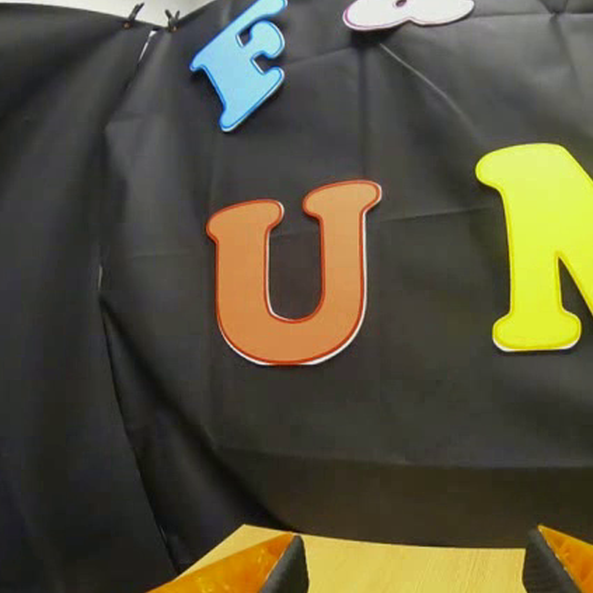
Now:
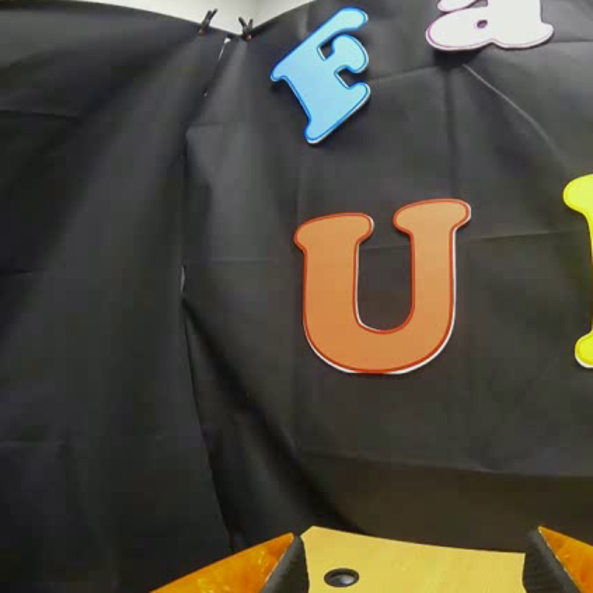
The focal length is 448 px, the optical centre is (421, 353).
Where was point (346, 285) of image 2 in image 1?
[258, 274]
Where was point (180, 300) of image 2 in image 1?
[98, 298]
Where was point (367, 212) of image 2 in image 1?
[277, 198]
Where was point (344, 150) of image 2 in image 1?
[256, 137]
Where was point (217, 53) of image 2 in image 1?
[142, 47]
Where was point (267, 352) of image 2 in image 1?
[183, 348]
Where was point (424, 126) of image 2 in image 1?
[336, 108]
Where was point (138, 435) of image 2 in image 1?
[64, 440]
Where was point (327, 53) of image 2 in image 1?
[245, 40]
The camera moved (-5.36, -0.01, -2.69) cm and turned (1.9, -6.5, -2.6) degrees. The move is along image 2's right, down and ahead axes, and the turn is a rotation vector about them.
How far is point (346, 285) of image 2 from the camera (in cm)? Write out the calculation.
In image 1: (258, 274)
Lens distortion: too large to triangulate
Estimated depth: about 73.9 cm
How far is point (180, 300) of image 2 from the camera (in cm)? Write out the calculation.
In image 1: (98, 298)
Lens distortion: too large to triangulate
Estimated depth: about 80.4 cm
